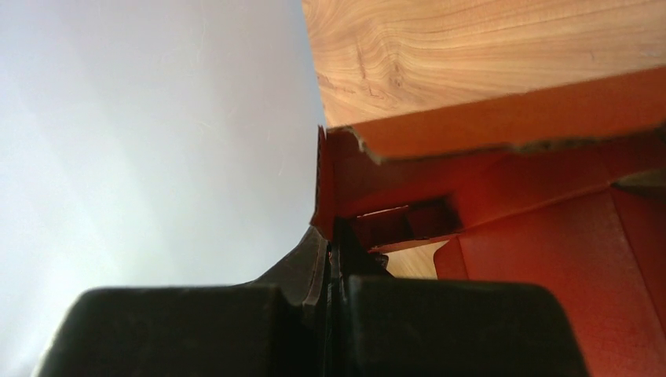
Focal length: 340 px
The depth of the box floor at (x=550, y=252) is 123 mm.
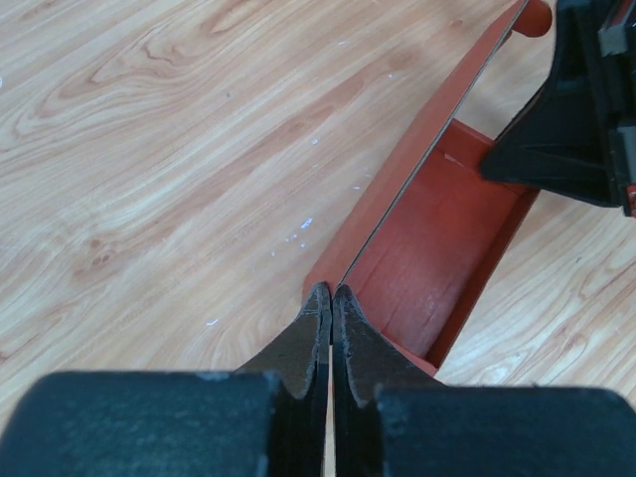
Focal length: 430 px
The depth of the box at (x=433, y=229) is 253 mm.
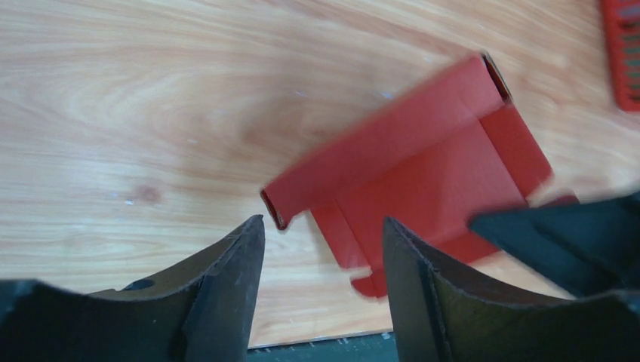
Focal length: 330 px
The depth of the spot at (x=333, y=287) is 275 mm.
